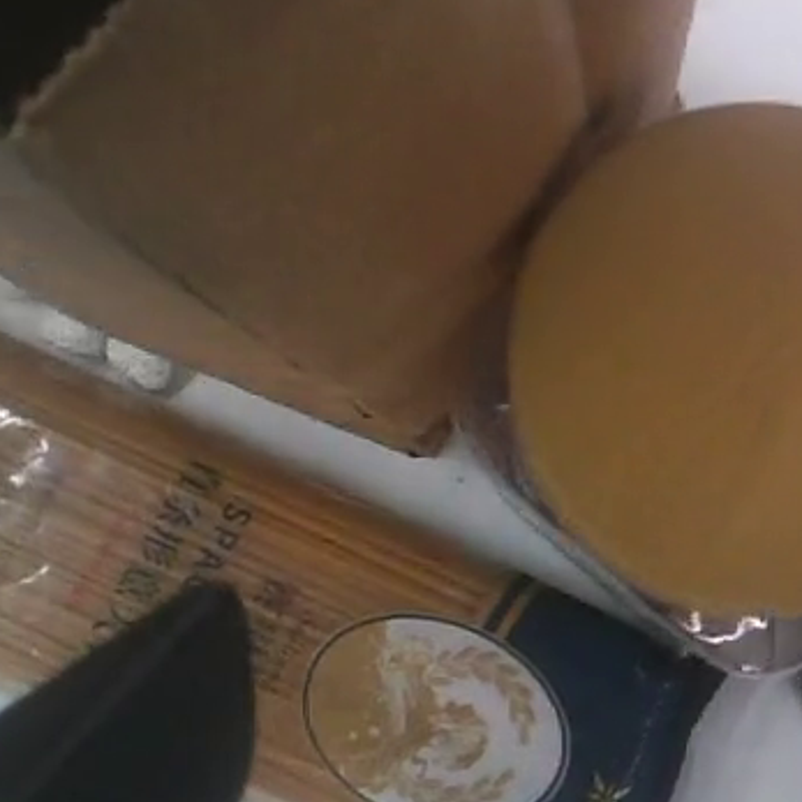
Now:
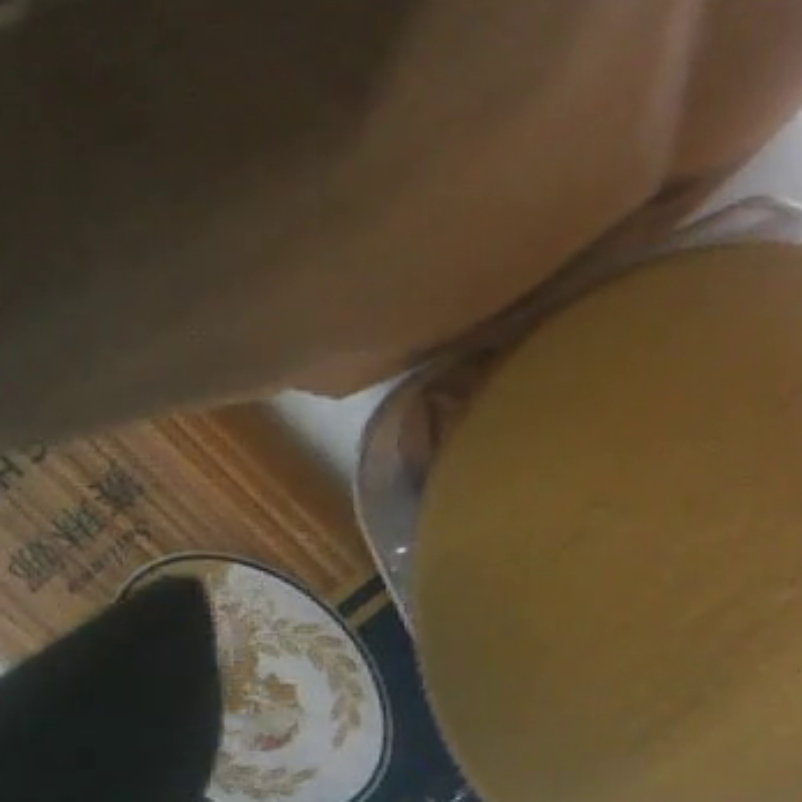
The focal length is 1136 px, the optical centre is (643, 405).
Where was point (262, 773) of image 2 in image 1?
[469, 787]
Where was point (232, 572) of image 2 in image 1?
[387, 628]
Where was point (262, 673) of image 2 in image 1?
[441, 703]
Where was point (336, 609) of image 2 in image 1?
[483, 628]
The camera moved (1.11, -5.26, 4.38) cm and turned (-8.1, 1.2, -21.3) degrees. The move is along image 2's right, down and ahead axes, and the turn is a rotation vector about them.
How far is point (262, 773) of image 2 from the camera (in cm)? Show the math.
Match in image 1: (469, 787)
Lens distortion: small
With the camera's turn undone = (469, 787) rotated by (8.1, -1.2, 21.3) degrees = (356, 530)
Shift in y = 530 − 773 = -243 px
Pixels from centre = 530 − 405 = 125 px
Depth = (focal length × move down − pixels from centre × move ahead) / shift = (1136 × (-5.26) − 125 × 4.38) / (-243) = (-5975.36 − 547.5) / (-243) = -6522.86 / (-243) = 26.8 cm
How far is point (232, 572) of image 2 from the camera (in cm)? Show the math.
Match in image 1: (387, 628)
Lens distortion: small
With the camera's turn undone = (387, 628) rotated by (8.1, -1.2, 21.3) degrees = (332, 358)
Shift in y = 358 − 572 = -214 px
Pixels from centre = 358 − 405 = -47 px
Depth = (focal length × move down − pixels from centre × move ahead) / shift = (1136 × (-5.26) − (-47) × 4.38) / (-214) = (-5975.36 − (-205.86)) / (-214) = -5769.5 / (-214) = 27.0 cm
